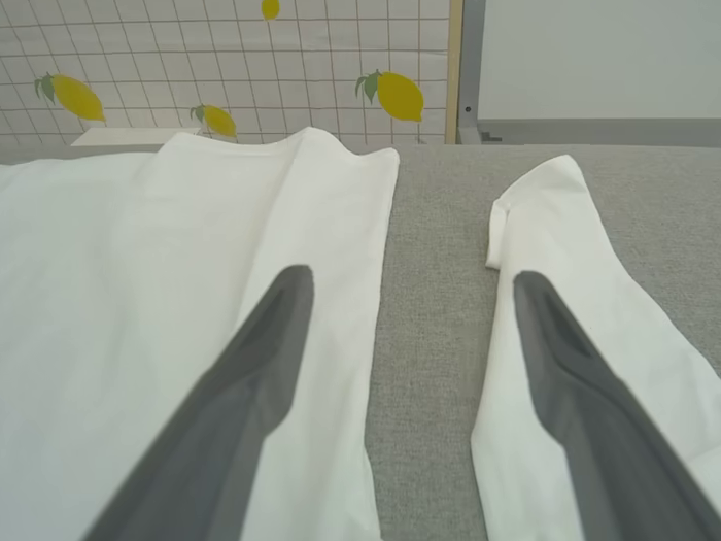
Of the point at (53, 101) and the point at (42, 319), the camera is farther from the point at (53, 101).
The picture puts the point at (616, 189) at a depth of 33.4 centimeters.
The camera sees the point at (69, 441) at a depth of 21.2 centimeters.
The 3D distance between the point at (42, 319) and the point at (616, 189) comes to 34.9 centimeters.
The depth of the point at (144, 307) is 26.3 centimeters.
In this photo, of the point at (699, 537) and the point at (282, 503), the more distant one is the point at (282, 503).
